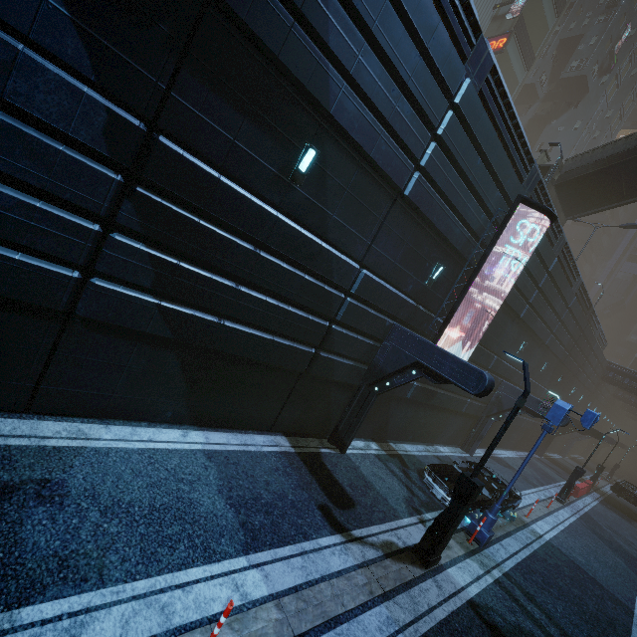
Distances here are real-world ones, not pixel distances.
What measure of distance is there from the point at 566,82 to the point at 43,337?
5925cm

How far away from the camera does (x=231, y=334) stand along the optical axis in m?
7.82

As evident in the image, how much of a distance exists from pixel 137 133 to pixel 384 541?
33.8 feet

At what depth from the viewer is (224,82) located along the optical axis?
233 inches

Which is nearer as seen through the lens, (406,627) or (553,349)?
(406,627)

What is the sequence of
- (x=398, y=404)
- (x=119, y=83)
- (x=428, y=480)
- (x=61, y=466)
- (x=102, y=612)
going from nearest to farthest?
1. (x=102, y=612)
2. (x=119, y=83)
3. (x=61, y=466)
4. (x=428, y=480)
5. (x=398, y=404)

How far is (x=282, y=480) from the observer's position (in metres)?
8.29

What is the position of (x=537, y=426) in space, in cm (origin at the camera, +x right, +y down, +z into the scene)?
(1960, 964, 2844)

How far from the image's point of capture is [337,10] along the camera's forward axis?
20.7 feet

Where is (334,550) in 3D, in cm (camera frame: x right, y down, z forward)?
(36, 507, 695)

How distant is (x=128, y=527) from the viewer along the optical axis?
17.1 feet

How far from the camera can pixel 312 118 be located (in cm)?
707

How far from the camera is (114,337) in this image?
6.59 meters

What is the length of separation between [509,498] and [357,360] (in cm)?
880

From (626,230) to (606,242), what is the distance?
4.09 m

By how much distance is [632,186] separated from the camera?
19.8 metres

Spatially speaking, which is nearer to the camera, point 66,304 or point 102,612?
point 102,612

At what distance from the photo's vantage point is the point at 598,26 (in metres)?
39.2

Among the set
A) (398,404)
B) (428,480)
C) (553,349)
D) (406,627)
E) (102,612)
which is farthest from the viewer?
(553,349)

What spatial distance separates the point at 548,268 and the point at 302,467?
52.6 ft

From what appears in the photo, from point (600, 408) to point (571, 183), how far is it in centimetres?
4115

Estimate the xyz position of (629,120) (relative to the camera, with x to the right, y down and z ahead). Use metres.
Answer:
(59.02, -37.49, 60.44)

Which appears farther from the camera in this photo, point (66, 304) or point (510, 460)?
point (510, 460)
